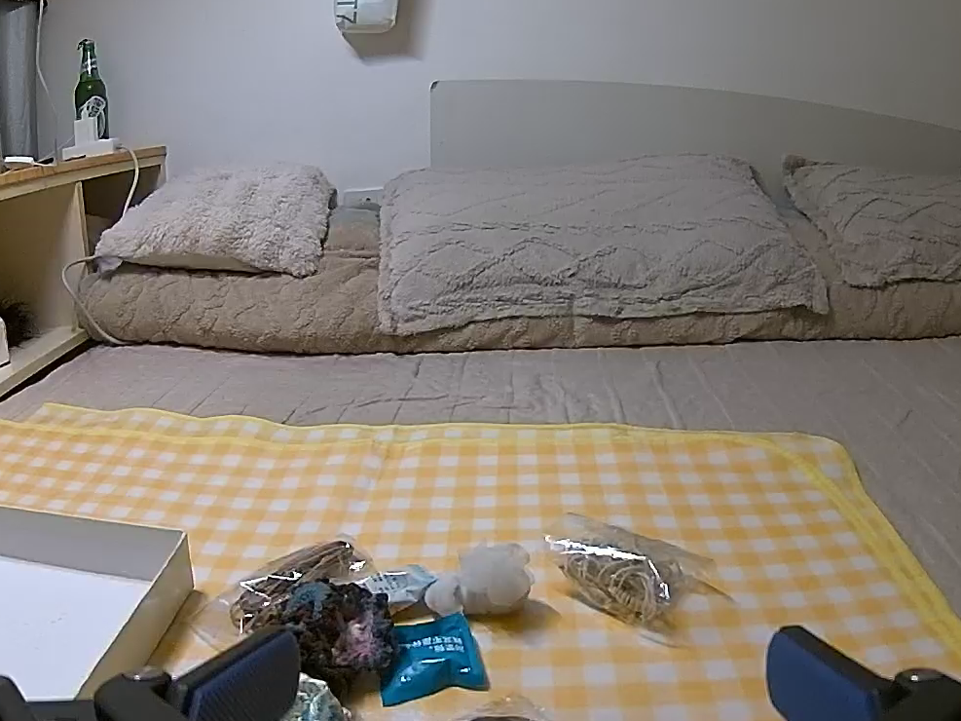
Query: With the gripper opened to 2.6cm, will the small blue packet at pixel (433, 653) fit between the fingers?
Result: no
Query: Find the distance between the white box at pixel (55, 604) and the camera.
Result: 46.0cm
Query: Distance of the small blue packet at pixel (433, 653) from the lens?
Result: 43.5cm
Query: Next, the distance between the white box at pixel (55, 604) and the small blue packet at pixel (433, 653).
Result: 31.1cm
